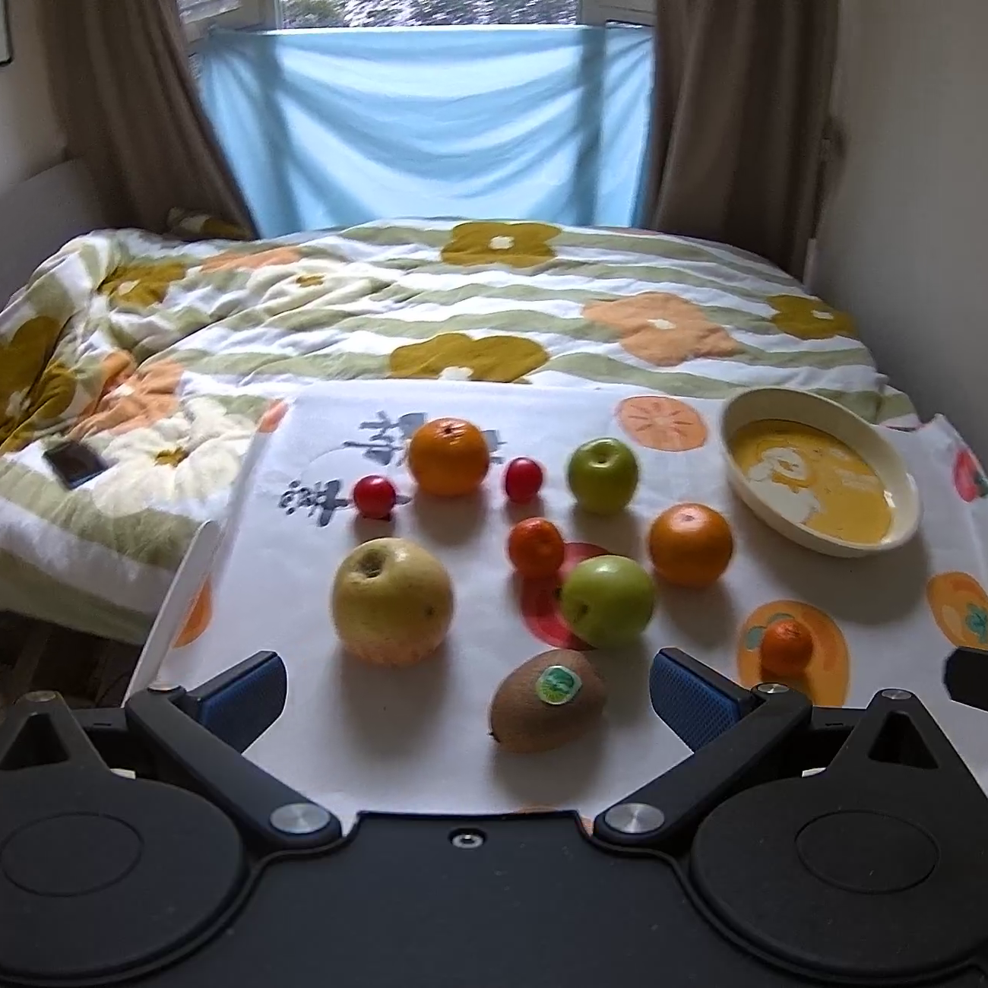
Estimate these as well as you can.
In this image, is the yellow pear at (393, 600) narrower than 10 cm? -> Yes.
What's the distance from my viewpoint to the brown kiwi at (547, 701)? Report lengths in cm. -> Approximately 27 cm.
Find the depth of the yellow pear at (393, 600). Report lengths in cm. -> Approximately 29 cm.
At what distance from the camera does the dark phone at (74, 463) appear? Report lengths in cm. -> Approximately 75 cm.
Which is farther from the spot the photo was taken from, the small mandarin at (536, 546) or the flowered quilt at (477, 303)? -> The flowered quilt.
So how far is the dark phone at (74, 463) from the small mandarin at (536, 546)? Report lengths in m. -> Approximately 0.79 m.
